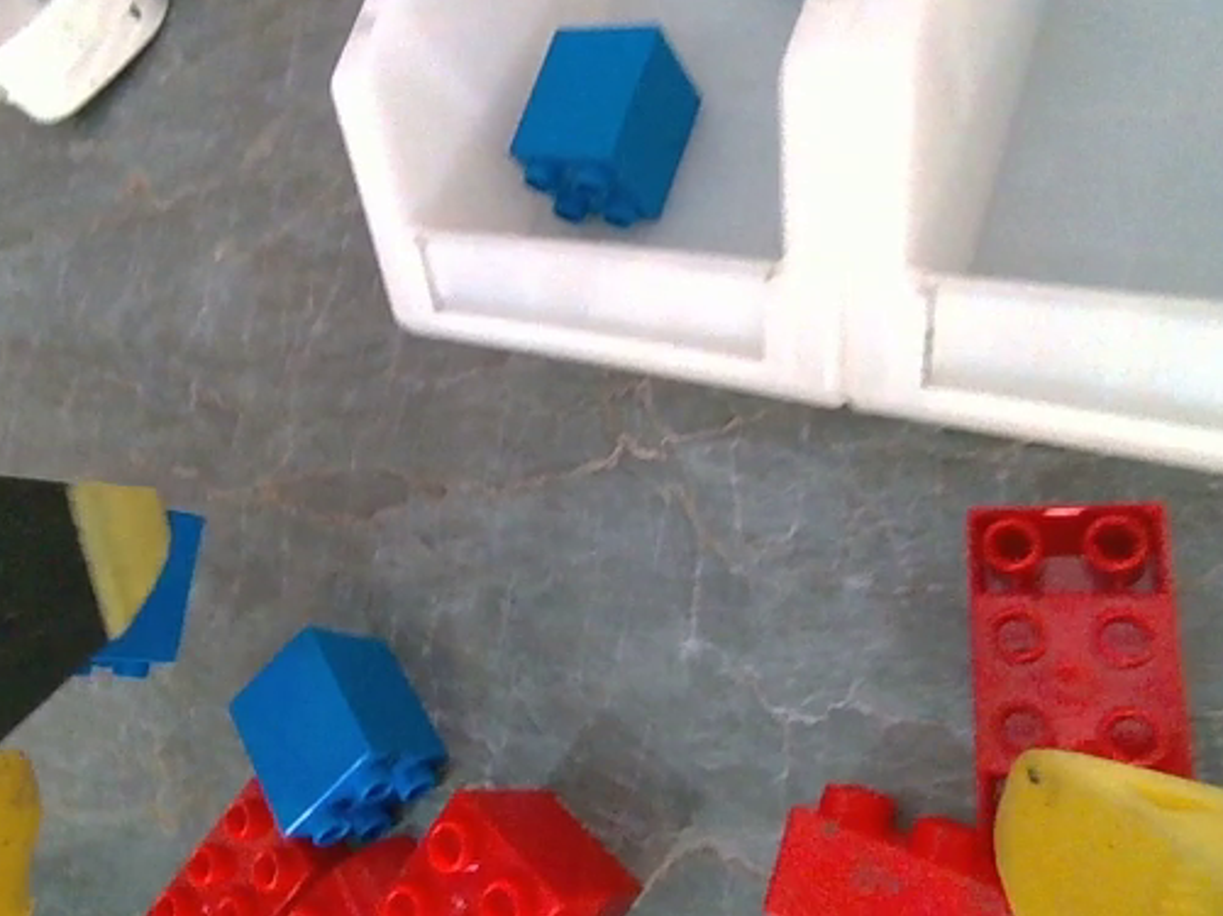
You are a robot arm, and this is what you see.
If the red lego located at (1075,636) swapped spots with whatever lies at the centre of the frame, would the centre item head left or right? Right.
Which direction, right or left from the camera's perspective, does the red lego located at (1075,636) travel if someone pushes it directly away from the red studded plastic brick located at (511,897)? Right.
